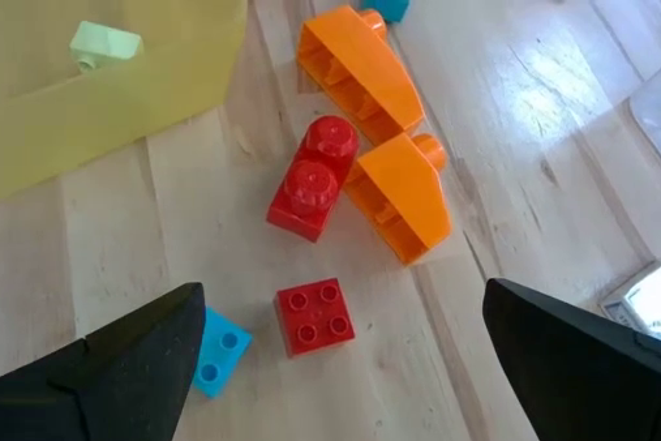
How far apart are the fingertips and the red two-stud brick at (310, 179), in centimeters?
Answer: 11.6 centimetres
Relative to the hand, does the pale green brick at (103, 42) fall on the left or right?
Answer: Left
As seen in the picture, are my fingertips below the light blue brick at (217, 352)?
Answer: No
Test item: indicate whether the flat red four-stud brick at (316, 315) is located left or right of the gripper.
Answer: Left
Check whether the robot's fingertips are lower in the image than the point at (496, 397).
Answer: No
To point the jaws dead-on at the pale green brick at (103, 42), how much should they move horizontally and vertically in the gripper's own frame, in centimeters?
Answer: Left: 12.4 centimetres, up: 7.2 centimetres
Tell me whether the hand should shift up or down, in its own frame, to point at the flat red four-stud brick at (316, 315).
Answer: Down
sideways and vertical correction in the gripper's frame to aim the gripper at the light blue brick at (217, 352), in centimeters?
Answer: Left: 5.5 centimetres, down: 6.2 centimetres
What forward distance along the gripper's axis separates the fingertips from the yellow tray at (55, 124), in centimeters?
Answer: 10.1 centimetres
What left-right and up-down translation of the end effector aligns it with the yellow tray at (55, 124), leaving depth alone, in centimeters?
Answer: Left: 12.9 centimetres, up: 3.4 centimetres
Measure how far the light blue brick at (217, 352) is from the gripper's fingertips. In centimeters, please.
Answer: 10.5 centimetres
